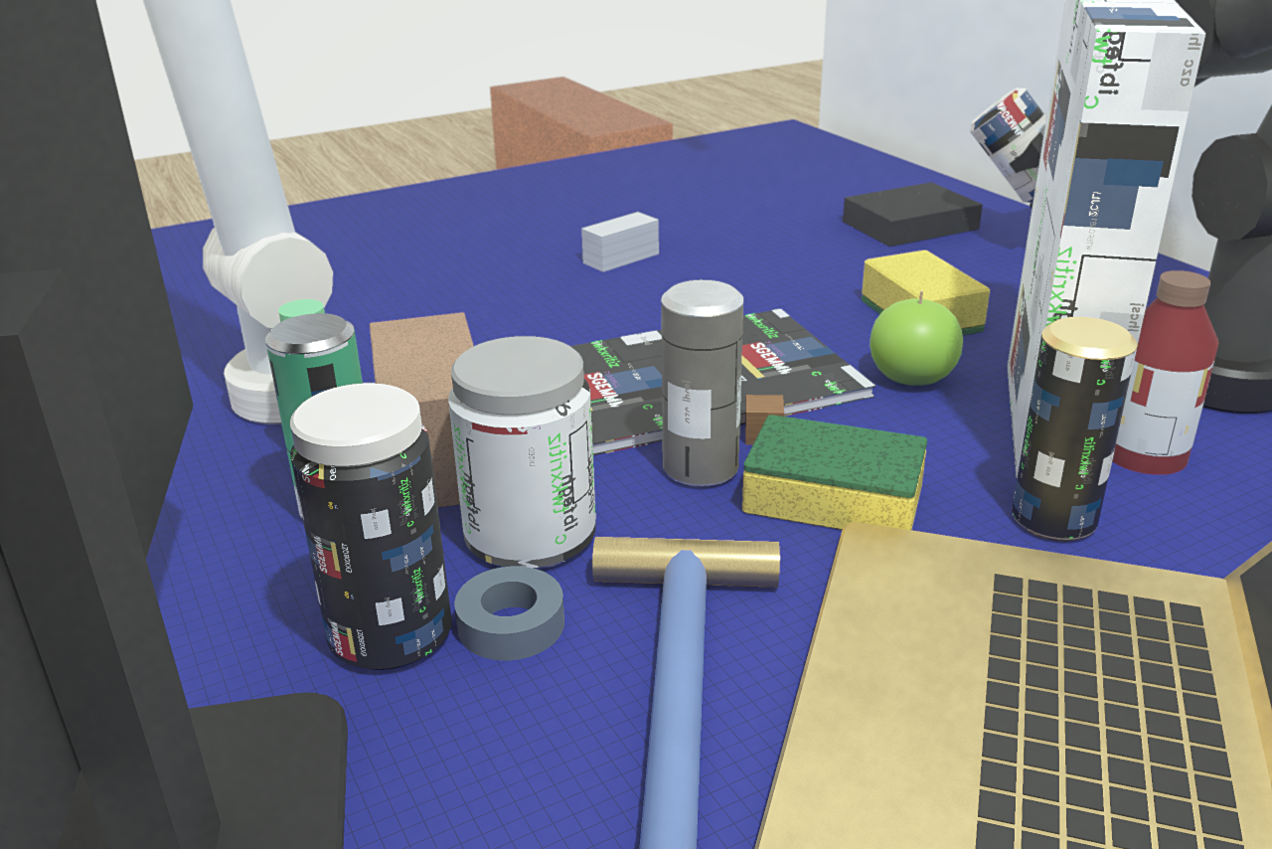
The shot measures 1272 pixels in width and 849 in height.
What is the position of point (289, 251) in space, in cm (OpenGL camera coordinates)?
(-24.9, 12.4, -81.2)

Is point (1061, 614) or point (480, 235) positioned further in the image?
point (480, 235)

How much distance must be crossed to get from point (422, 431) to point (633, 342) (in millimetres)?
390

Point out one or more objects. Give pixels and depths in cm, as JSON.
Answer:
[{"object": "block", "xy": [620, 241], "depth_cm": 112.4}]

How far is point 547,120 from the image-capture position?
392.8 centimetres

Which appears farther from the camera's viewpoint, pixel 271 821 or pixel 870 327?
pixel 870 327

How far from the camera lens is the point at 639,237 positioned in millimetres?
1138

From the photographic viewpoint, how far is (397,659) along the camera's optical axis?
61.2 cm

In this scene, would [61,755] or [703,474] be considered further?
[703,474]

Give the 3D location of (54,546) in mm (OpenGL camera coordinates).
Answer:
(-192, -40, -374)

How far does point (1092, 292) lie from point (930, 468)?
0.550 ft

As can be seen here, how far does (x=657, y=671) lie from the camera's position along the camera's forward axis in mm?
588

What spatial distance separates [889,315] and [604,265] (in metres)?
0.342

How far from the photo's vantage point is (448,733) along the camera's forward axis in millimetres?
578

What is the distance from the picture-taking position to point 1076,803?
1.687 ft

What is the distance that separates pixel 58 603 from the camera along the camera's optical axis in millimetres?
385

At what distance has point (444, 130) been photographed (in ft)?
16.398

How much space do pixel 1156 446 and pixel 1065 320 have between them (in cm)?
15.0
